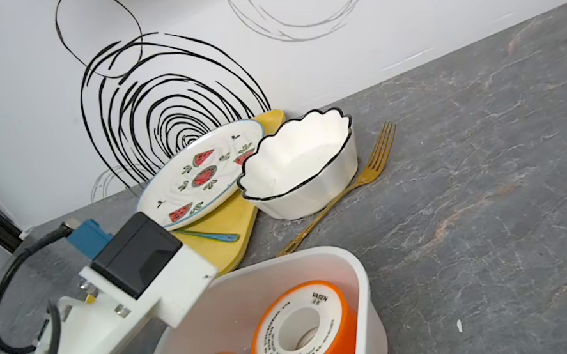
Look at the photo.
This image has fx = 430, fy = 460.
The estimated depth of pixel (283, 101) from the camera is 66.9 cm.
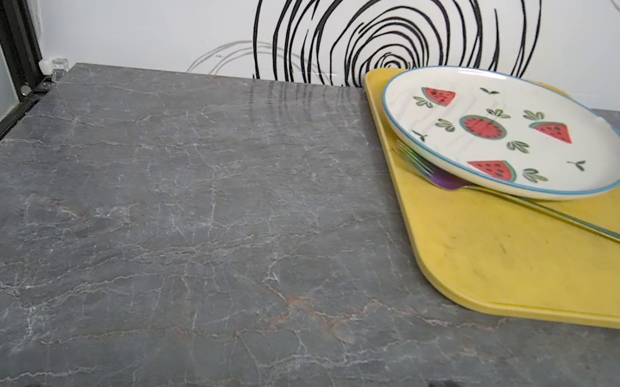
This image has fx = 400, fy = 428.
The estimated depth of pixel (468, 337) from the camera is 25.2 cm.
